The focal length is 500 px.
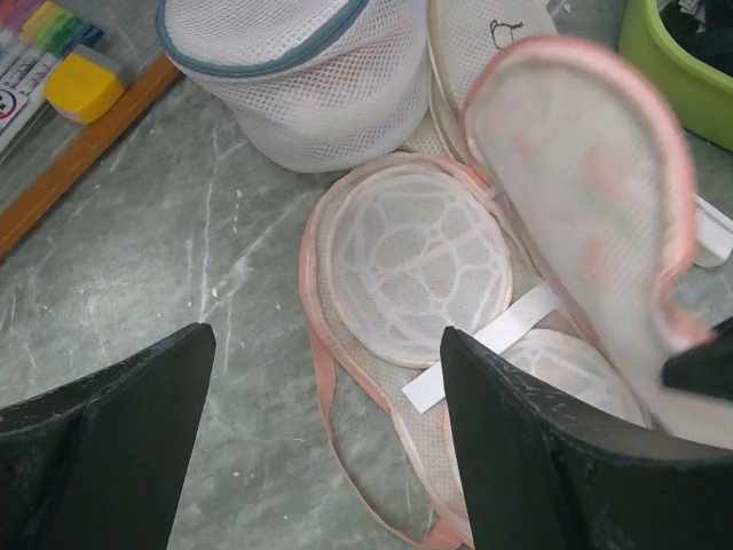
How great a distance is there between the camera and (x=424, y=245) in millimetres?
394

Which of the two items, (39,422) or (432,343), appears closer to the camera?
(39,422)

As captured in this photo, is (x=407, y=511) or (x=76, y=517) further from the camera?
(x=407, y=511)

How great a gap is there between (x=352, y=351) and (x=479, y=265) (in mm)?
122

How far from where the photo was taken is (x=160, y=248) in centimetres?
37.1

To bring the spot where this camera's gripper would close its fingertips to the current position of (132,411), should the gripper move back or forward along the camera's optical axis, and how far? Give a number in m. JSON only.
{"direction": "back", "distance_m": 0.055}

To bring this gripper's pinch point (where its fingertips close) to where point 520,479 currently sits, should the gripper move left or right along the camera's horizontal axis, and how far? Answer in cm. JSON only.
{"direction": "right", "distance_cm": 3.8}

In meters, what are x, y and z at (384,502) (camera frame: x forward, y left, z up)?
(0.343, -0.012, -0.159)

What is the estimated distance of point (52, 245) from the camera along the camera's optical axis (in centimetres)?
35.8

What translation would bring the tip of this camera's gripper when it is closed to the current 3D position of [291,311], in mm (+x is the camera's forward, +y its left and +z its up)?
(223, 45, -9)

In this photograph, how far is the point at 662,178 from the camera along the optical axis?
20.6 centimetres

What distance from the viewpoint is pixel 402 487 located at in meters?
0.348

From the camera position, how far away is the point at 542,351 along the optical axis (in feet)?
1.167

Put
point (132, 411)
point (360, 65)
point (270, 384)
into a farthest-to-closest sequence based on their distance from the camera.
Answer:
point (270, 384) → point (360, 65) → point (132, 411)

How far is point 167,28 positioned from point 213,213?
13.2 cm

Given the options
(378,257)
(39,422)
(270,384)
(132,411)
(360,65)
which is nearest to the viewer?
(39,422)

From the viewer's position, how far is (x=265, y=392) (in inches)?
13.87

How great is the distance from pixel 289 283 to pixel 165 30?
7.56 inches

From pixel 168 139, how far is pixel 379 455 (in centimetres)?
29.7

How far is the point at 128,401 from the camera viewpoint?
0.301 ft

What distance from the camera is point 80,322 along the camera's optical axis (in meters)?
0.347

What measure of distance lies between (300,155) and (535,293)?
20.8cm

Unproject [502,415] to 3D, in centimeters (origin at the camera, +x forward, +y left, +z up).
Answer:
(9.4, -2.5, -2.6)

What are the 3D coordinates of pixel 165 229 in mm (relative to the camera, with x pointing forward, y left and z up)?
(375, 155, 35)

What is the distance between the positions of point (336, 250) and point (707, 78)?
32.3cm

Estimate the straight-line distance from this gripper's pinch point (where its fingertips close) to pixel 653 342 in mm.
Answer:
159
